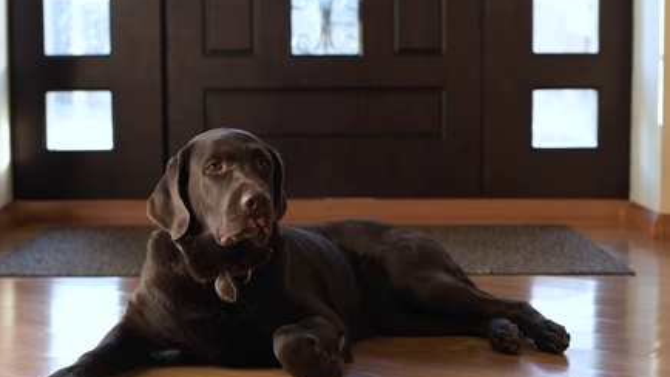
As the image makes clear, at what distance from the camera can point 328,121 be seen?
5.63 metres

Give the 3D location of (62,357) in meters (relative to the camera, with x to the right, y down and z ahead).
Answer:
(-0.61, 0.38, 3.23)

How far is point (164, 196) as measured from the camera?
9.96ft

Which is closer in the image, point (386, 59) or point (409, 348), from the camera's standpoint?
point (409, 348)

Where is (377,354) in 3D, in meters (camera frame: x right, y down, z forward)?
(0.10, 0.37, 3.24)

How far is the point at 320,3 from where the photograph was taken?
18.4 feet

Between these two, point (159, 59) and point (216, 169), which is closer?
point (216, 169)

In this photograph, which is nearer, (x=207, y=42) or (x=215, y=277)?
(x=215, y=277)

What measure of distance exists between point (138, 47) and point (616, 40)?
186cm

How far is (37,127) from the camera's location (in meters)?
5.63

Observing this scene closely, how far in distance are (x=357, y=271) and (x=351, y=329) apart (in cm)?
16

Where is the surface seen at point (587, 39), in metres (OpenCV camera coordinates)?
(0.98, -0.58, 5.63)

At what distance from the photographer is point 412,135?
565 centimetres

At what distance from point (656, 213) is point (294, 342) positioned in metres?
2.67

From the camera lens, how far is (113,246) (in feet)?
16.4

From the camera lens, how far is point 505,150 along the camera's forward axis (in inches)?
223

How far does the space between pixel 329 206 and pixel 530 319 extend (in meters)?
2.34

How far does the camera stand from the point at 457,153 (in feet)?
18.5

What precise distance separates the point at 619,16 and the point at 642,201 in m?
0.73

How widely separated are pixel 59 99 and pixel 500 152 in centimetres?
174

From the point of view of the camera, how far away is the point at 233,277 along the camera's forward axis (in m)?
2.97
